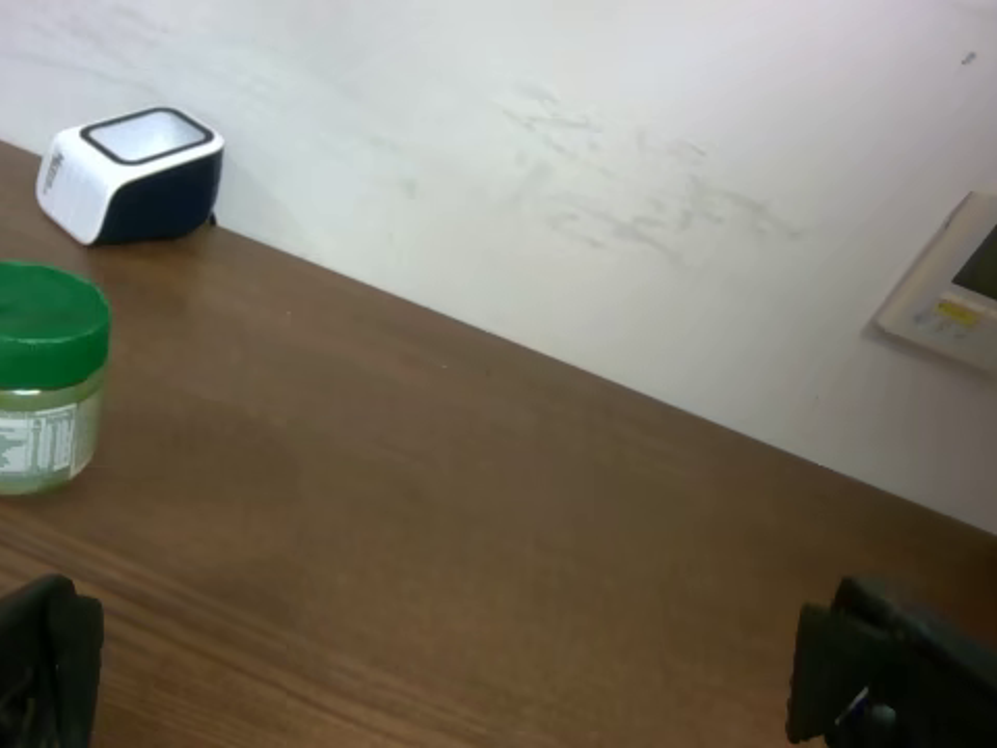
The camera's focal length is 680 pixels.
From the tips of the fingers, how far forward along the approach axis is the jar near column 19, row 314?

~0.18 metres.

Where is the jar near column 19, row 314 left-right relative to the gripper fingers, and how far?

Left: 0.16 metres.

